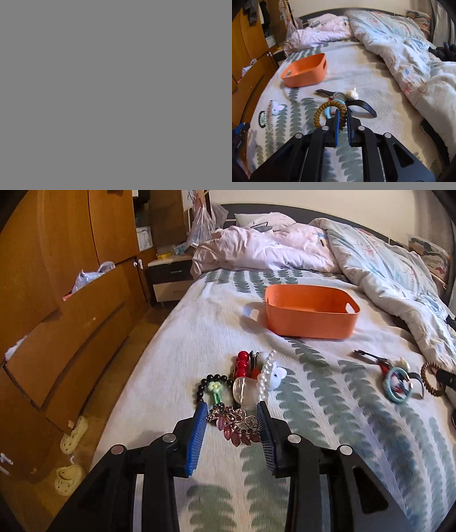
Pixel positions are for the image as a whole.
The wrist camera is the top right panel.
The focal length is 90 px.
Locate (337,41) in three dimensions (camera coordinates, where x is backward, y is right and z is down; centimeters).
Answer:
(-66.1, -4.4, -41.5)

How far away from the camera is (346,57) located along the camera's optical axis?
17.57 inches

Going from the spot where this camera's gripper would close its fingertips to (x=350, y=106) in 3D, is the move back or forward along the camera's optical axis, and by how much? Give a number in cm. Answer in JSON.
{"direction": "forward", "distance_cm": 10.3}

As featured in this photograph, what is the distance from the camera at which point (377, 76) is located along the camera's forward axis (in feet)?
0.979

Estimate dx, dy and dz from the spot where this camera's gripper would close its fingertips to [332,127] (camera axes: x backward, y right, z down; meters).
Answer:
(0.049, -0.011, 0.001)

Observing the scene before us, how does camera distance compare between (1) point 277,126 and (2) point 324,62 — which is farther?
(2) point 324,62

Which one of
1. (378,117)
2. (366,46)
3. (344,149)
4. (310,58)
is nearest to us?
(344,149)

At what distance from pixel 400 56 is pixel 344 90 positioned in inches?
9.99

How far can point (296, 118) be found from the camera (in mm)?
233

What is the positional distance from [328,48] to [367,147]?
615 millimetres

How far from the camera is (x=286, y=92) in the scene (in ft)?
0.981

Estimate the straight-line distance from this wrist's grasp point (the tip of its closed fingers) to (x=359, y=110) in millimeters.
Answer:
104

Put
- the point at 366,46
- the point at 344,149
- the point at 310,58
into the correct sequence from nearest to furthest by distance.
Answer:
the point at 344,149 → the point at 310,58 → the point at 366,46

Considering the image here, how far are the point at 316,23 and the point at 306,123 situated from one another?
3.511 feet

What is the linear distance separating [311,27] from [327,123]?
3.449 ft

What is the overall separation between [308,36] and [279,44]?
1.224 m

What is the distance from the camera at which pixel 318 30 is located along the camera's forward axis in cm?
67.0

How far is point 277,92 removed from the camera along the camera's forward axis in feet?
1.039

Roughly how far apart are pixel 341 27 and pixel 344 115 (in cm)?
86.8

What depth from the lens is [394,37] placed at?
1.779 feet

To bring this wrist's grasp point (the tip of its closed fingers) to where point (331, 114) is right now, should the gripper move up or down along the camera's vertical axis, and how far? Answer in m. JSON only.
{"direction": "down", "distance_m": 0.026}

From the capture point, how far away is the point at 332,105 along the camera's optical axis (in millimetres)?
139

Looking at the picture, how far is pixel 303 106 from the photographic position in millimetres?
252

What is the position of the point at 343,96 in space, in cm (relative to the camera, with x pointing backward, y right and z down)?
(-23.7, 0.2, 1.7)

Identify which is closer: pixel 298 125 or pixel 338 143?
pixel 338 143

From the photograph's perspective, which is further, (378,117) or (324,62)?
(324,62)

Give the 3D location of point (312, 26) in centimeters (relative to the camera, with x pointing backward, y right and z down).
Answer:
(-74.7, -34.3, -72.0)
